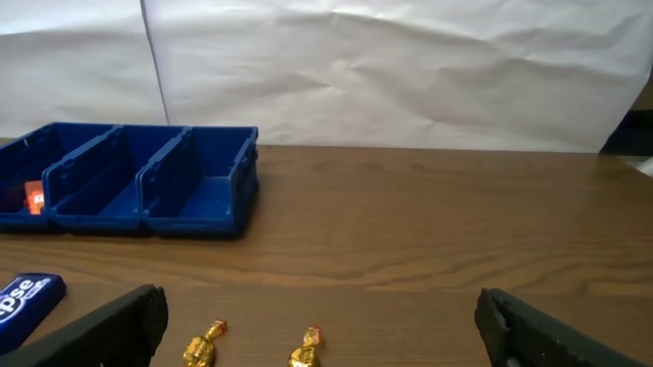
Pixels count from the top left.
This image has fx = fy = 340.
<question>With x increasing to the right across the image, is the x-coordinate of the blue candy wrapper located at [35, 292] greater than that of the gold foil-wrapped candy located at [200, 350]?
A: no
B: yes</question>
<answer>A</answer>
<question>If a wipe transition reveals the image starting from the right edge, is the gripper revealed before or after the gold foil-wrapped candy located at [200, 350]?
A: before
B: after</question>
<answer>A</answer>
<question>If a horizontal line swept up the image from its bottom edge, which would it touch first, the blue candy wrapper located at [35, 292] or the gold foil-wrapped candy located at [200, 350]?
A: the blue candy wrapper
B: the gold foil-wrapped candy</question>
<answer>B</answer>
